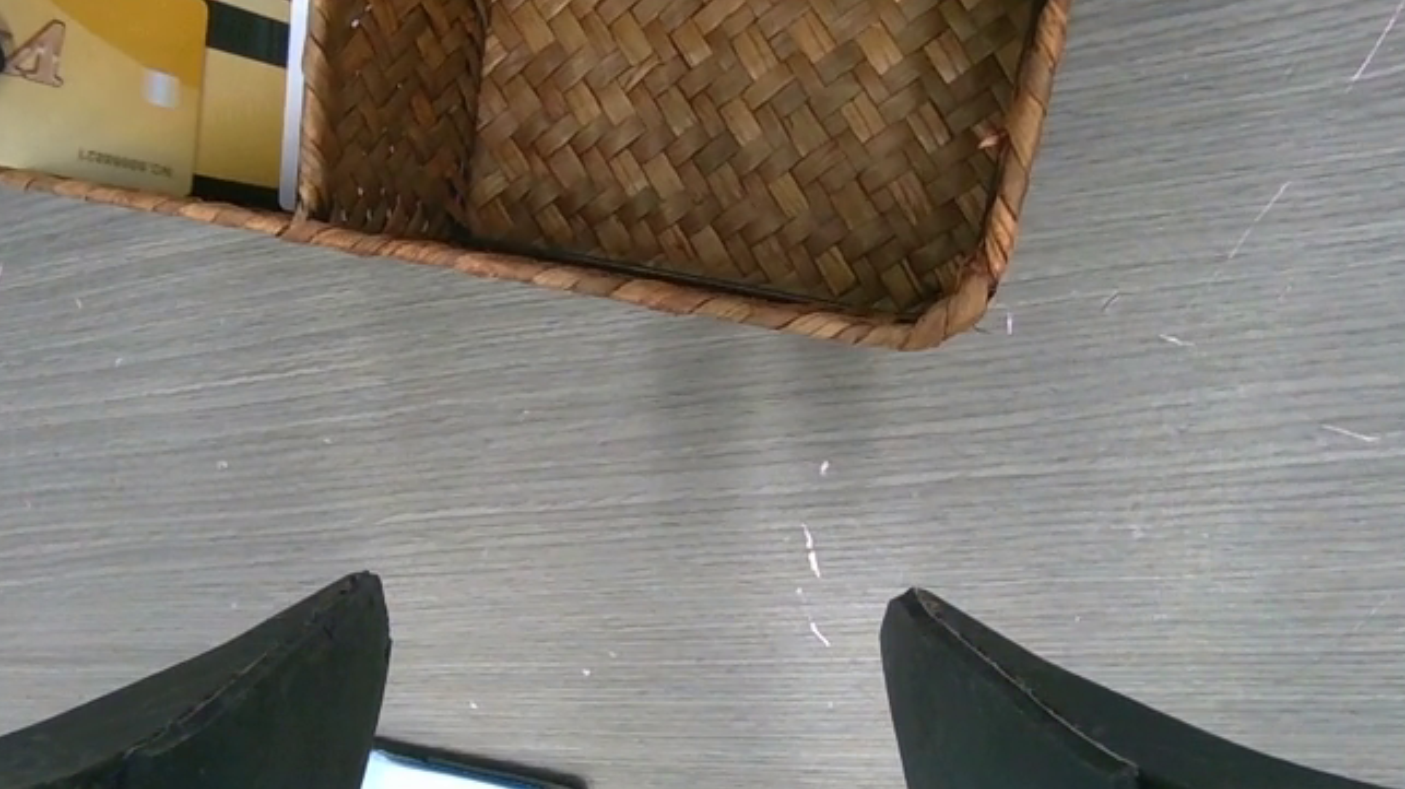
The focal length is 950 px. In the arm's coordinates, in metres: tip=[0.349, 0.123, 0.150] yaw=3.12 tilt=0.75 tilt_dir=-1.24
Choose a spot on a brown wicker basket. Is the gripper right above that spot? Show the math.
Brown wicker basket: at (726, 143)
Spot straight below the gripper: (783, 469)
Error right in the picture ≈ -0.017 m
Error up in the picture ≈ 0.092 m
Picture right, in the arm's axes = (cos(yaw), sin(yaw)) = (cos(3.12), sin(3.12)) = (-1.000, 0.022)
Picture up, in the arm's axes = (-sin(yaw), cos(yaw)) = (-0.022, -1.000)
Move = error right * picture right + error up * picture up = -0.017 * (-1.000, 0.022) + 0.092 * (-0.022, -1.000) = (0.015, -0.092) m
Target = tip + move = (0.349, 0.123) + (0.015, -0.092) = (0.364, 0.031) m
Distance to move = sqrt(0.015^2 + (-0.092)^2) = 0.093 m
Lined up (within 0.02 m)? 0.093 >= 0.02, so no
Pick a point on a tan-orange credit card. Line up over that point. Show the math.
Tan-orange credit card: at (77, 132)
Spot straight below the gripper: (783, 469)
Error right in the picture ≈ -0.164 m
Error up in the picture ≈ 0.088 m
Picture right, in the arm's axes = (cos(yaw), sin(yaw)) = (cos(3.12), sin(3.12)) = (-1.000, 0.022)
Picture up, in the arm's axes = (-sin(yaw), cos(yaw)) = (-0.022, -1.000)
Move = error right * picture right + error up * picture up = -0.164 * (-1.000, 0.022) + 0.088 * (-0.022, -1.000) = (0.162, -0.092) m
Target = tip + move = (0.349, 0.123) + (0.162, -0.092) = (0.511, 0.031) m
Distance to move = sqrt(0.162^2 + (-0.092)^2) = 0.186 m
Lined up before moving (within 0.02 m)? 0.186 >= 0.02, so no
